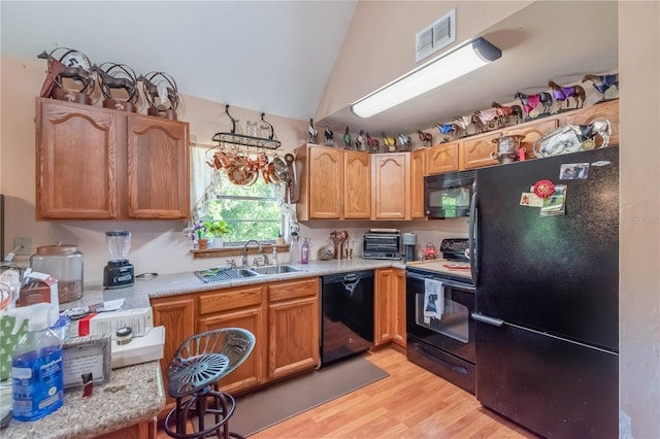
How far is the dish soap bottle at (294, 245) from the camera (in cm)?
300.2
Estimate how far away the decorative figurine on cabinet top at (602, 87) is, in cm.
186.8
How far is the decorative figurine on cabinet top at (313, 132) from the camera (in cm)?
300.6
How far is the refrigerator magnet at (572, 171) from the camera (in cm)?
153.5
